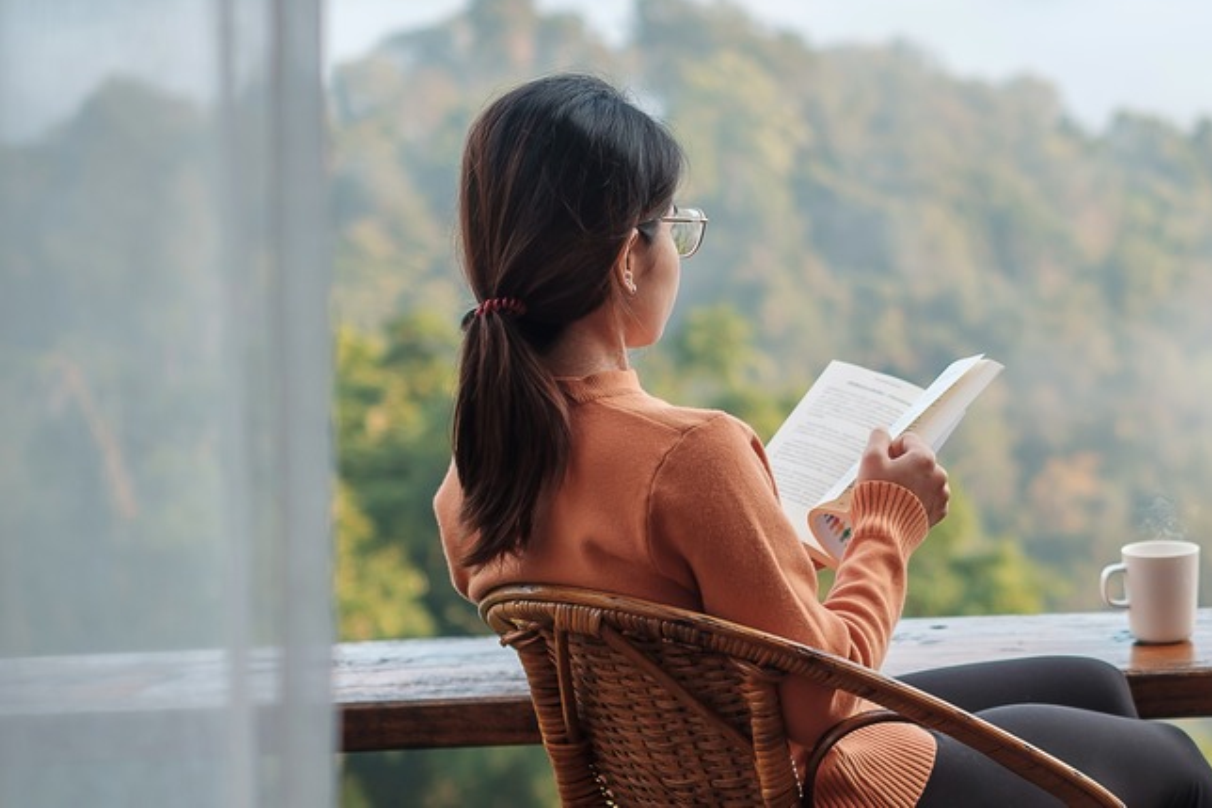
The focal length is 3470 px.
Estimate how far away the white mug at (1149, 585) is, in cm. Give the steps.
Endpoints: (1151, 539), (1150, 644)
Physical size ≈ 9.8 cm
Apparent size = √((1151 − 1150)² + (644 − 539)²) = 105 px
Distance = focal length × physical size / apparent size = 3470 × 9.8 / 105 = 323.9 cm
